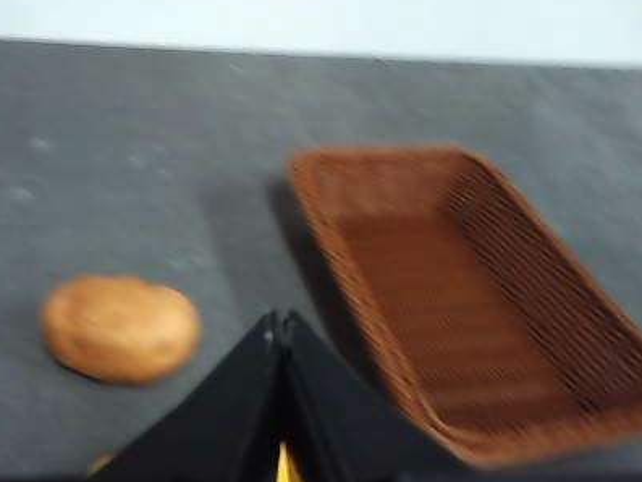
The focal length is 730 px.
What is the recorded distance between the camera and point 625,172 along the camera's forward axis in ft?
2.75

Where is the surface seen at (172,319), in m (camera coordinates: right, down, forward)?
(-0.087, 0.046, 0.431)

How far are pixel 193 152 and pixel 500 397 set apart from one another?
1.098 ft

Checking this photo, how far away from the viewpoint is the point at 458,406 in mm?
502

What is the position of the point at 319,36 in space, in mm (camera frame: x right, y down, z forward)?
(-2, -245, 866)

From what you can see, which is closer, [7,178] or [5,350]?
[5,350]

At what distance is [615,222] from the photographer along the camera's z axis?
74.8cm

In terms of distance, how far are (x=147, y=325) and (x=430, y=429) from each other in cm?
16.8

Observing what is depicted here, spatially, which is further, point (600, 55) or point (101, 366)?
point (600, 55)

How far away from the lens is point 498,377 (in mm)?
533

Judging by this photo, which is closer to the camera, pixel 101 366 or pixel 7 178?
pixel 101 366

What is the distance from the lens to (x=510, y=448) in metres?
0.41

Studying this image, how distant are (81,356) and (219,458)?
36.6cm

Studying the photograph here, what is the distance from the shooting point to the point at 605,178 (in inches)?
31.99

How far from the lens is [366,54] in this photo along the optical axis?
910mm

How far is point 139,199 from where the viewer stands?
0.59 metres

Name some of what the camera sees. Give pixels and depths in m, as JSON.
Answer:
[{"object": "potato", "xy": [118, 327], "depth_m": 0.419}, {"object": "basket", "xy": [479, 300], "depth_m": 0.594}]

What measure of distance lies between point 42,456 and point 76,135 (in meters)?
0.32
